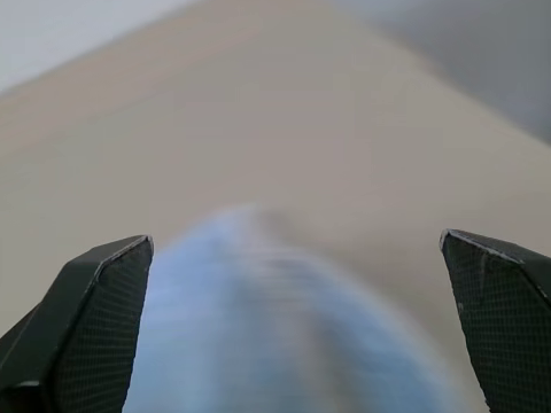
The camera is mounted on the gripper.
[request] Looking at this photo, what's the depth of the spot at column 524, row 373?
[reply] Approx. 75 millimetres
[request] What's the as-the-crow-flies distance from the spot at column 524, row 373 to the spot at column 92, row 389?
[reply] Approx. 69 millimetres
[request] From the camera, how far is the spot at column 529, row 359?
[reply] Approx. 73 millimetres
[request] quick q: the spot at column 501, row 344 under 52 millimetres from the cam?
[reply] No
[request] Is the camera closer to the spot at column 488, row 242 than to the spot at column 92, row 389?
[reply] No
